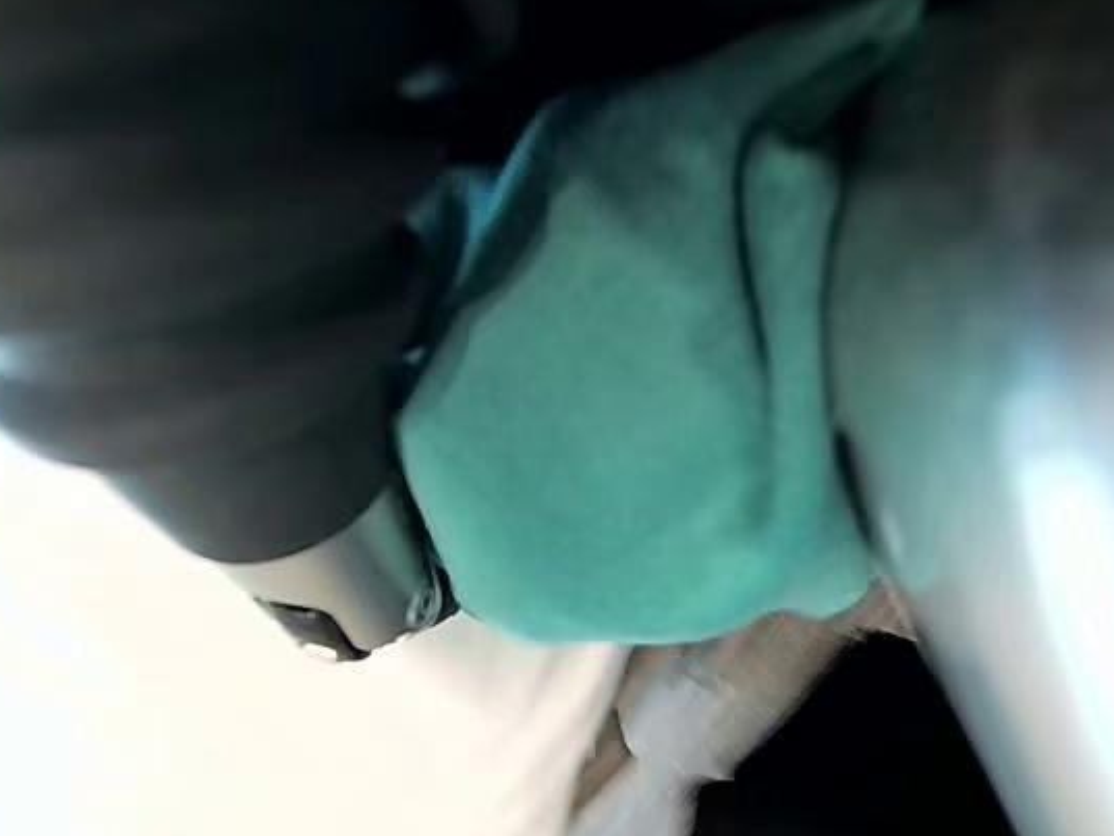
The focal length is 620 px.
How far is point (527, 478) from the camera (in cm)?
6.8
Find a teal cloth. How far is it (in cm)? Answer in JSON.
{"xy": [615, 422], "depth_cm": 6.5}
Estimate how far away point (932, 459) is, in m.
0.062
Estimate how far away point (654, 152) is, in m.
0.055
